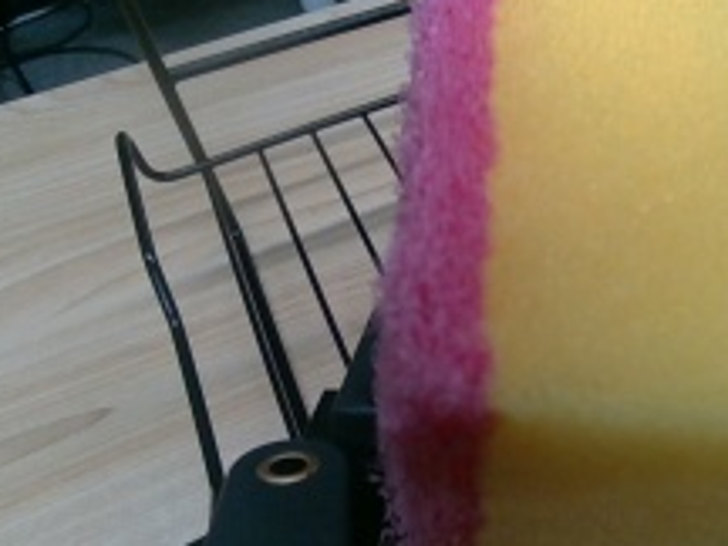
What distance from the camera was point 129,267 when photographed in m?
0.265

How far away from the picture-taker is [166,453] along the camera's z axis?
216 mm

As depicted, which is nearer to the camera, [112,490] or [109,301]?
[112,490]

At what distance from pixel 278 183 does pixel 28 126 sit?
11.9 centimetres

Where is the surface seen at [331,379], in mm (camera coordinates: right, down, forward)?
(-9, 32, 221)

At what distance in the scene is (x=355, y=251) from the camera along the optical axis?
252 mm

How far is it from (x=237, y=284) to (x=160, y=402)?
0.149ft

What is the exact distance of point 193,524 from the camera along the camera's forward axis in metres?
0.200

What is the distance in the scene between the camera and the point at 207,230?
27.1 cm

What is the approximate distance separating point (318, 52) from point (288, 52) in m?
0.014

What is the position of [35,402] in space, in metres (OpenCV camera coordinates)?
(-0.097, 0.040, 0.235)

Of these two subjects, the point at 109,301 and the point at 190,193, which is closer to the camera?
the point at 109,301

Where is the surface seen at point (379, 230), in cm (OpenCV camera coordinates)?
(0.6, -1.4, 25.6)

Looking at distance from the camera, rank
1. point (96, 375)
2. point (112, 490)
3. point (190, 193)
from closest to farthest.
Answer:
point (112, 490) < point (96, 375) < point (190, 193)

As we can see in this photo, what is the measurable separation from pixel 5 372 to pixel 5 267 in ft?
0.151

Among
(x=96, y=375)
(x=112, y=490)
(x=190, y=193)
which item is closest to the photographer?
(x=112, y=490)

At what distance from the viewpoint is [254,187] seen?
28.1 cm

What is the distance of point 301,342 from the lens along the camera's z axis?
0.761ft

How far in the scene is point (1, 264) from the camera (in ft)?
0.909

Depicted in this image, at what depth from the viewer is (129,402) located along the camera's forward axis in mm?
229

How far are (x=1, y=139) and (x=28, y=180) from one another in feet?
0.106

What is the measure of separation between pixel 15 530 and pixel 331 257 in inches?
4.71
